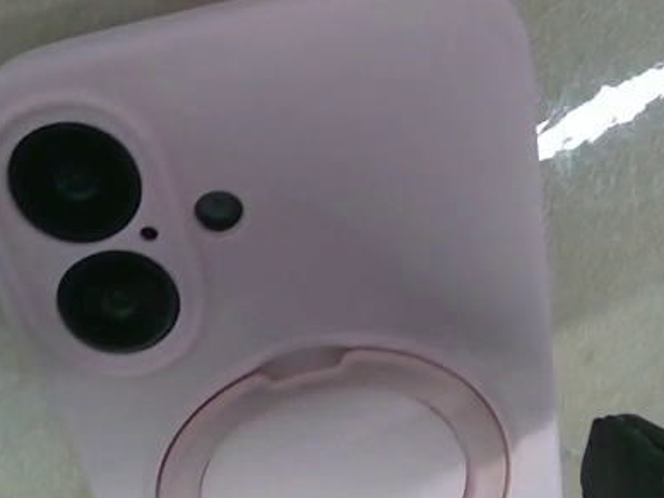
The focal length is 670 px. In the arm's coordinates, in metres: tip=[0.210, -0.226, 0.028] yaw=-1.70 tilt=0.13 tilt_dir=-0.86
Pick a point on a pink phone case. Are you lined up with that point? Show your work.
Pink phone case: at (331, 447)
Going straight down, the gripper lands at: (272, 425)
Gap right in the image ≈ 0.010 m
Gap up in the image ≈ -0.006 m
Image right, in the arm's axes = (cos(yaw), sin(yaw)) = (cos(-1.70), sin(-1.70)) = (-0.129, -0.992)
Image up, in the arm's axes = (-sin(yaw), cos(yaw)) = (0.992, -0.129)
Move = gap right × image right + gap up × image up = 0.010 × (-0.129, -0.992) + (-0.006) × (0.992, -0.129) = (-0.007, -0.009) m
Goal = tip + move = (0.210, -0.226) + (-0.007, -0.009) = (0.203, -0.235) m
Distance to move = √((-0.007)² + (-0.009)²) = 0.011 m
Lined up (within 0.02 m)? 0.011 < 0.02, so yes
